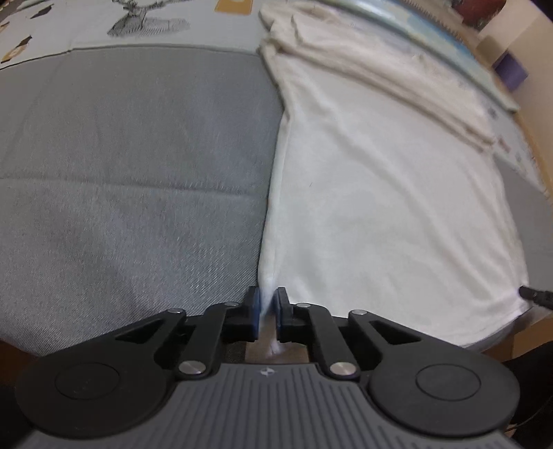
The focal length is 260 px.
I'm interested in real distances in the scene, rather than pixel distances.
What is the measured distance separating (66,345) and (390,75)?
48.1 cm

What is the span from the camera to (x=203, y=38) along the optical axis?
25.0cm

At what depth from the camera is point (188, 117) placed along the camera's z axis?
8.13 inches

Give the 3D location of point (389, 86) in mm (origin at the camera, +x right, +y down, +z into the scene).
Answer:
(169, -205, 298)

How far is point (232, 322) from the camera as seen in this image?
97mm

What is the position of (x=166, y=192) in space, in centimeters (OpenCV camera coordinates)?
(-7.8, -2.8, 18.0)

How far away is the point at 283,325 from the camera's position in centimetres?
9.9

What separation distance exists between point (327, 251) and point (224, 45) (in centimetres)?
27.1

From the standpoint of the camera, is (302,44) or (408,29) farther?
(408,29)

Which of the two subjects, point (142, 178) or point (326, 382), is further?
point (142, 178)

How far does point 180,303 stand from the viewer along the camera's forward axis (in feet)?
0.52

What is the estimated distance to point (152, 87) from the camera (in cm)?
20.8

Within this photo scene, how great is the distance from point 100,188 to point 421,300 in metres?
0.29

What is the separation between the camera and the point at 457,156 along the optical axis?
307 millimetres

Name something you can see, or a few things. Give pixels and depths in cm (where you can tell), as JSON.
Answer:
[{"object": "white garment", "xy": [380, 207], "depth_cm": 22.4}, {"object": "grey fabric mat", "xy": [138, 172], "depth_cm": 17.9}, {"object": "cream-looking folded band", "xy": [373, 72]}, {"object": "pale printed sheet", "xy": [86, 24]}]

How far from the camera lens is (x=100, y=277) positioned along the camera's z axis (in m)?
0.15

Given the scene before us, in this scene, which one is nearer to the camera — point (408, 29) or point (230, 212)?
point (230, 212)

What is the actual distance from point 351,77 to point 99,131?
305mm
